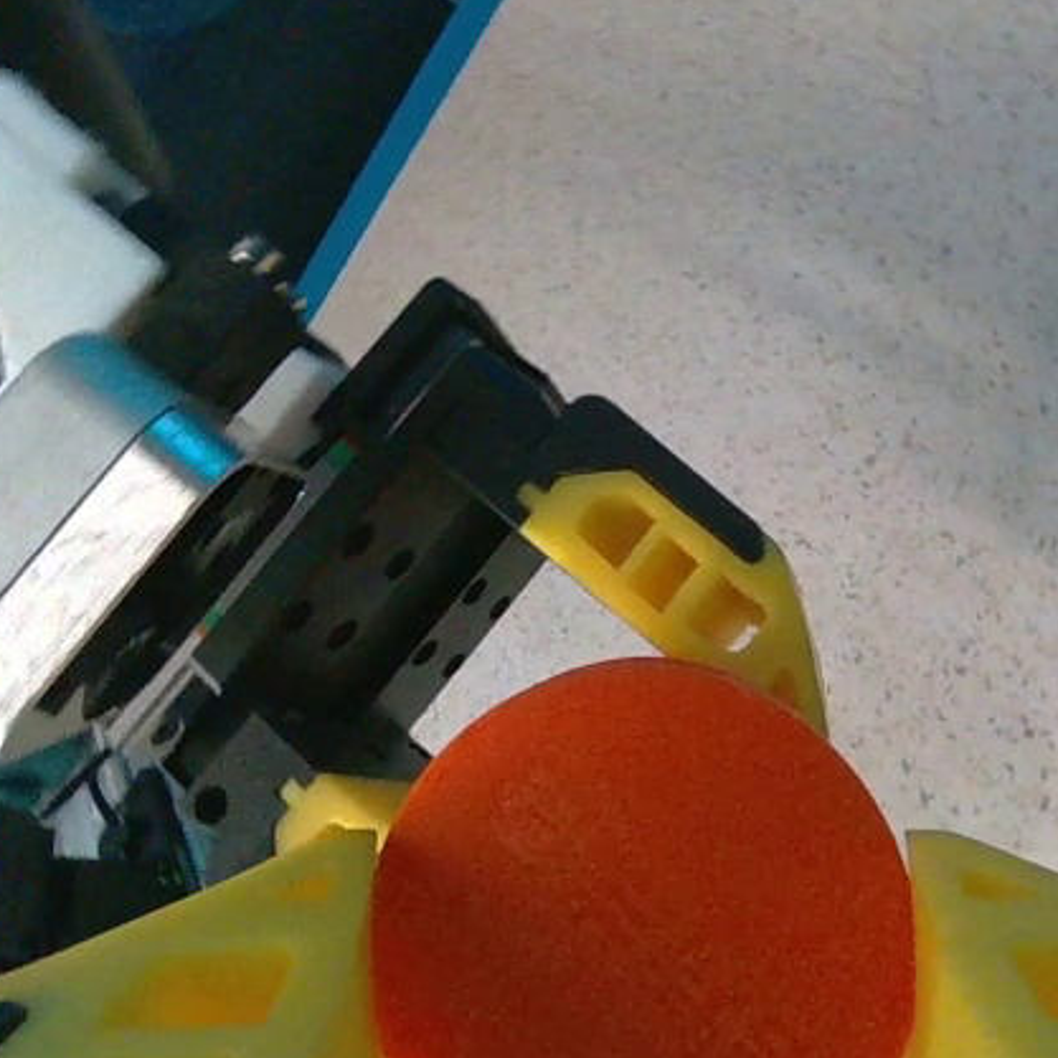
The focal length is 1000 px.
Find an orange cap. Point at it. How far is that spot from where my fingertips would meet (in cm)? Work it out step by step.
Where the fingertips would meet: pixel (650, 894), depth ≈ 9.3 cm
Orange cap: pixel (645, 909), depth ≈ 8.1 cm
Forward = object depth − fingertip depth = 8.1 − 9.3 = -1.2 cm
Right of the fingertips ≈ -0.1 cm
Down from the fingertips ≈ -0.3 cm
Total distance = √(forward² + right² + down²) = √((-1.2)² + (-0.1)² + (-0.3)²) = 1.2 cm
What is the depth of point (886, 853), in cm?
8.2
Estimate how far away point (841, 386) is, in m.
0.38
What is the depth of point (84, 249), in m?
0.11
